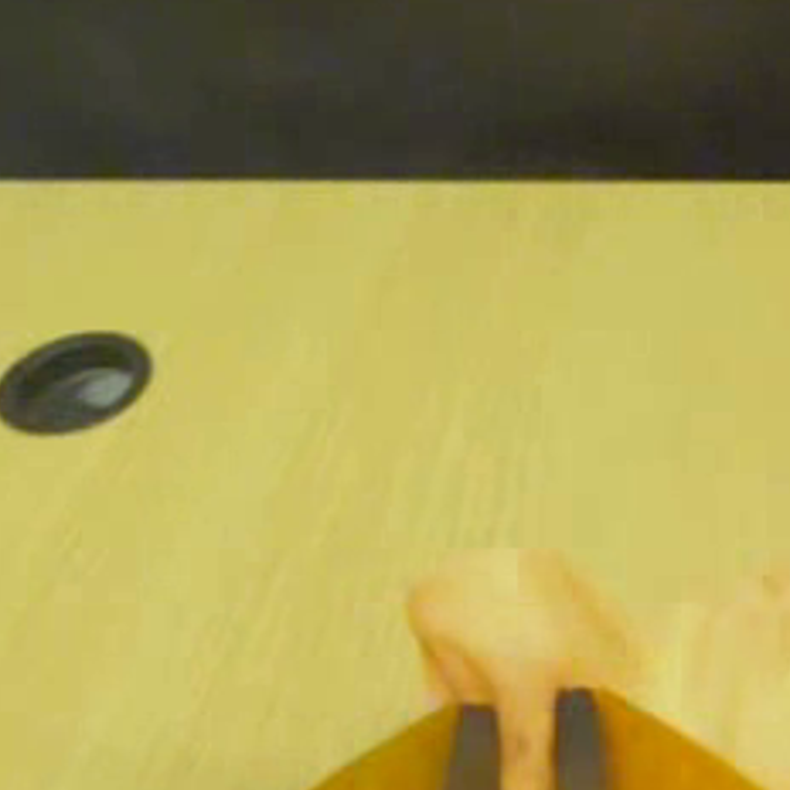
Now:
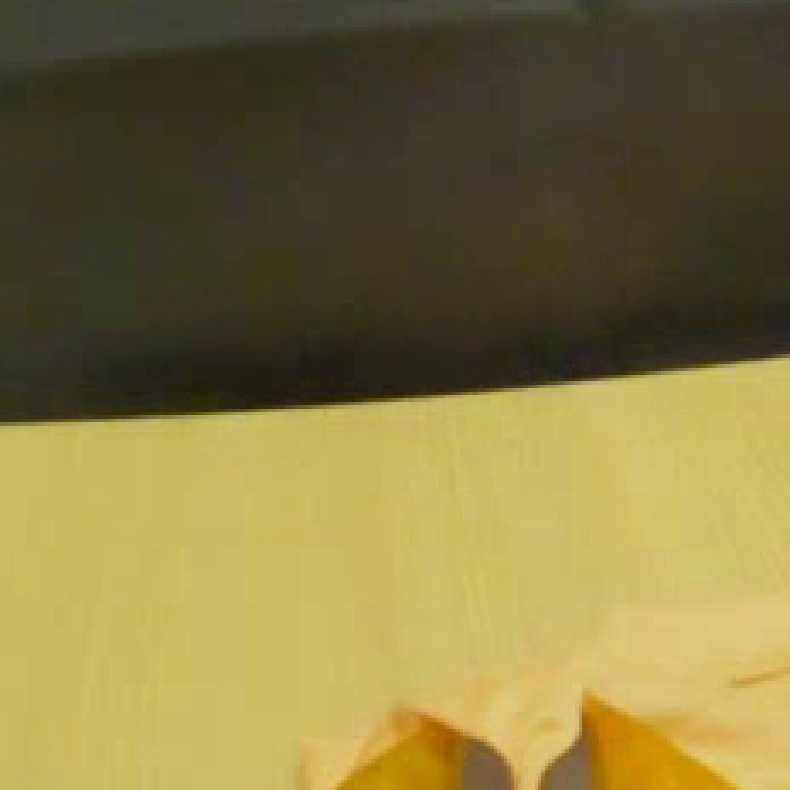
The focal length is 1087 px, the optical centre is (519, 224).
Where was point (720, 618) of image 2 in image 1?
out of view
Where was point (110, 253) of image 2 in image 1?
out of view
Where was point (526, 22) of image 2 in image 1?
out of view
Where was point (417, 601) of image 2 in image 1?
out of view
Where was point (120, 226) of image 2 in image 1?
out of view
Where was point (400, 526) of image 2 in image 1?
out of view
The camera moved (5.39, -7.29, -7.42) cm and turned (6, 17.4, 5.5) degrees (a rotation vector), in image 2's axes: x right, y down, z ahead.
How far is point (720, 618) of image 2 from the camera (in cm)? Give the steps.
Same point in image 1: out of view, so can't triangulate
Depth ≈ 34.9 cm
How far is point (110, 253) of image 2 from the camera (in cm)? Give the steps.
Same point in image 1: out of view, so can't triangulate
Depth ≈ 51.1 cm
